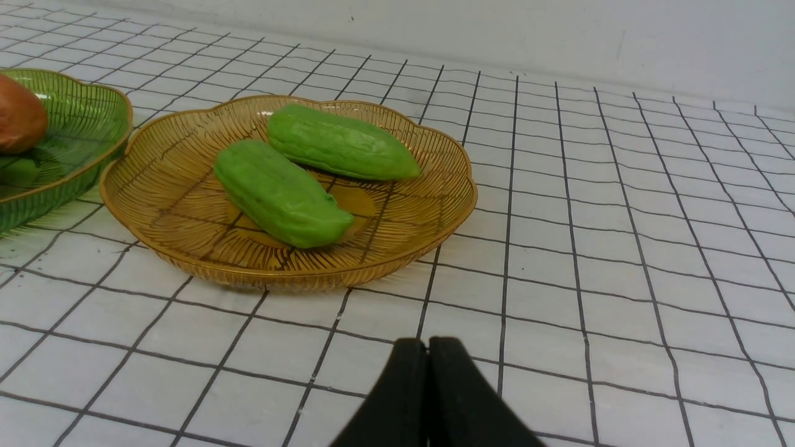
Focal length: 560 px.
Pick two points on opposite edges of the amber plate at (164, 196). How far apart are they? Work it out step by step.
Actual size ≈ 24.0 cm
Edge pixels: (100, 180), (475, 205)
Size in the image = sqrt((475 - 100)^2 + (205 - 180)^2) = 376 px
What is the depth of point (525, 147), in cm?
56.3
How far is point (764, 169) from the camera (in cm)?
56.7
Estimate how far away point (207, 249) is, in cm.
37.1
